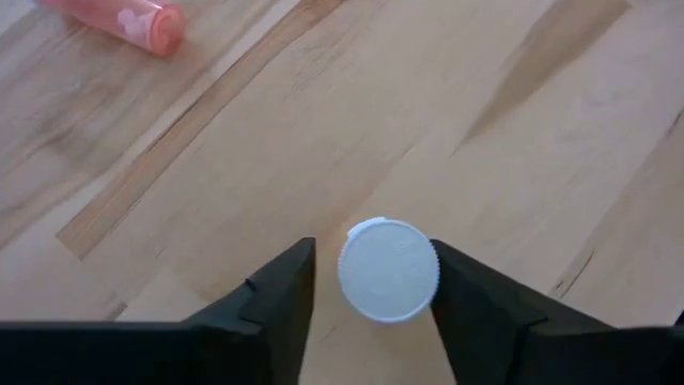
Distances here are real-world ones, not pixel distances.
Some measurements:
- Tell me the distance between the spot at (395, 66) and the spot at (491, 265).
- ~0.108 m
- Can you tell how far the spot at (441, 109) is from the camera?
- ~0.173 m
- Measure the straight-line distance from the spot at (288, 273) to the spot at (379, 217).
- ~0.089 m
- how much deeper in the frame is the spot at (60, 62) than the spot at (288, 273)
- ~0.084 m
- i need the depth for the spot at (379, 217)
- ~0.162 m
- What's the camera's distance to the spot at (595, 17)?
- ~0.187 m
- Check whether the distance from the camera to the spot at (491, 265) exceeds 0.3 m. Write 1 for yes and 0 for no.
- 0
